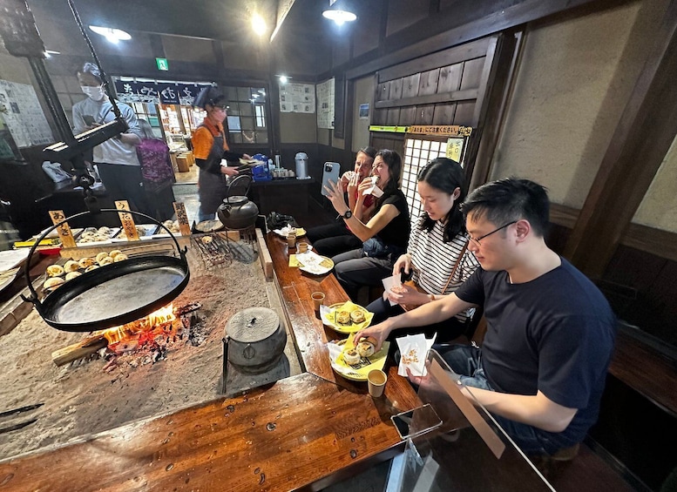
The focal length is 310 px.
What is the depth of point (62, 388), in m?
1.080
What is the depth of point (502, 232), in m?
0.874
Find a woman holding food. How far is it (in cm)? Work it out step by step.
Pixel: (433, 252)
Endpoints: (419, 332), (449, 159)
Span in the image = √((449 − 419)² + (332 − 159)²) = 176 px
Actual span ≈ 81.1 cm
Depth = focal length × actual span / span in the image = 310 × 81.1 / 176 = 142.8 cm
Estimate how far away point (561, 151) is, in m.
1.331
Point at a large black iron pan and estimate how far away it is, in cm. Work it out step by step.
Pixel: (112, 289)
Endpoints: (37, 310), (187, 268)
Span in the image = √((187 − 37)² + (310 − 268)²) = 156 px
Actual span ≈ 60.4 cm
Depth = focal length × actual span / span in the image = 310 × 60.4 / 156 = 120.0 cm
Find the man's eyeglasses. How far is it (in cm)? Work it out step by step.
Pixel: (490, 233)
Endpoints: (472, 241), (517, 221)
Span in the image = √((517 − 472)² + (241 − 221)²) = 49 px
Actual span ≈ 14.6 cm
Depth = focal length × actual span / span in the image = 310 × 14.6 / 49 = 92.4 cm
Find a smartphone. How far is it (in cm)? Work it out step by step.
Pixel: (416, 421)
Endpoints: (395, 427), (438, 416)
Span in the image = √((438 − 395)² + (427 − 416)²) = 44 px
Actual span ≈ 12.4 cm
Depth = focal length × actual span / span in the image = 310 × 12.4 / 44 = 87.4 cm
